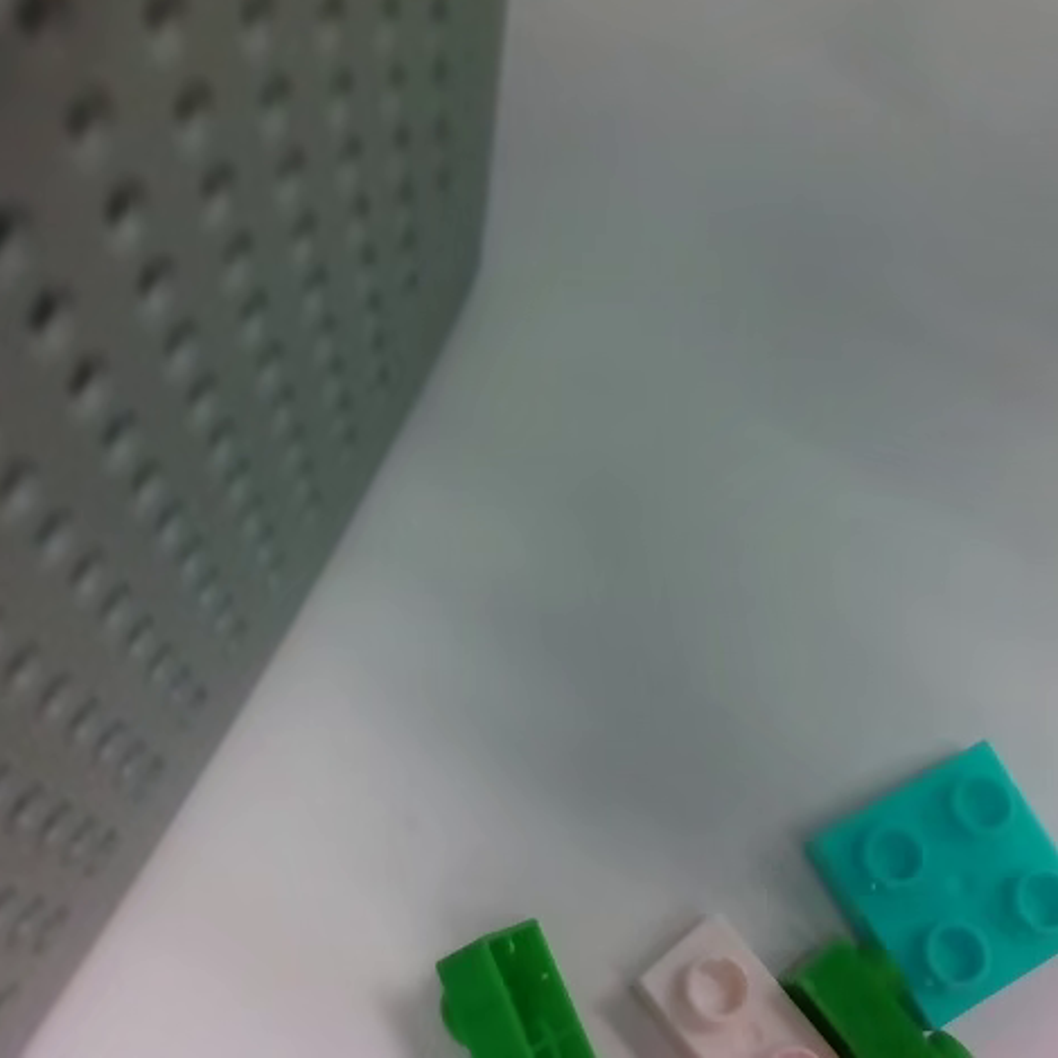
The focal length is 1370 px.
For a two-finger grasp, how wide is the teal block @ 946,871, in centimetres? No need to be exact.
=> 3
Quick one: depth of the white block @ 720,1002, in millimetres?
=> 191
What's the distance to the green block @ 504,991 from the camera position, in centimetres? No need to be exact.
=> 19
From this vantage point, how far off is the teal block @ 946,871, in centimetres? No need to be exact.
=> 20
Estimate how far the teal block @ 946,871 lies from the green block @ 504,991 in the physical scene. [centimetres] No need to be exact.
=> 7
